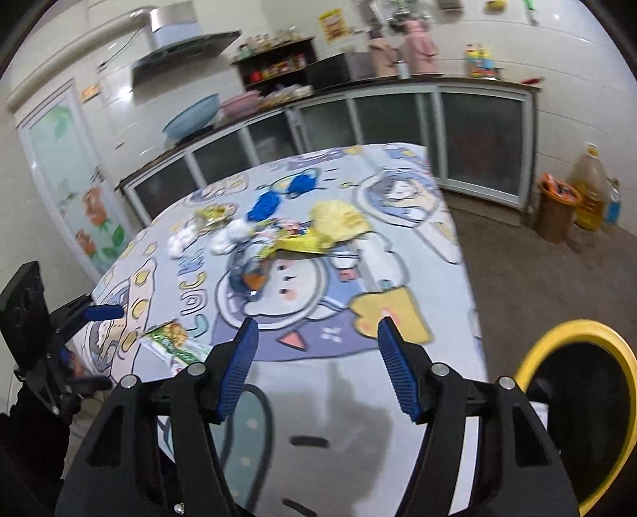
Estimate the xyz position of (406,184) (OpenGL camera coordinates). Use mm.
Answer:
(169, 142, -435)

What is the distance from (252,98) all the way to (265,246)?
1.953 m

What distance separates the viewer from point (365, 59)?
4.406 ft

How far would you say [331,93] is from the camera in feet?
4.394

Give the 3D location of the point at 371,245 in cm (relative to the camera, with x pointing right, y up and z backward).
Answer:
(7.1, 1.7, -32.6)

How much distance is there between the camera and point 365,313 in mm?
243

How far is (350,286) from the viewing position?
279mm

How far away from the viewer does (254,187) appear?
63.9cm

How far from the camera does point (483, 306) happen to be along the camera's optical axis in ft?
2.473

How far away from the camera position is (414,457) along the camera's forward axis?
0.121m

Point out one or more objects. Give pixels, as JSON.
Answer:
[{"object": "yellow-rimmed black bin", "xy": [574, 417]}]

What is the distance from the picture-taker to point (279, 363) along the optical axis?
8.59 inches

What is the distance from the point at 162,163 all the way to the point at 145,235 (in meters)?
1.033

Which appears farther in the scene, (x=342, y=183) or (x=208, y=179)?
(x=208, y=179)

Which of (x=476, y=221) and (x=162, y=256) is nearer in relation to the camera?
(x=162, y=256)

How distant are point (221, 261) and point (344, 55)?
1.694 meters

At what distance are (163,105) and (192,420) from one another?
2417 millimetres

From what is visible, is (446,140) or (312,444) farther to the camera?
(446,140)
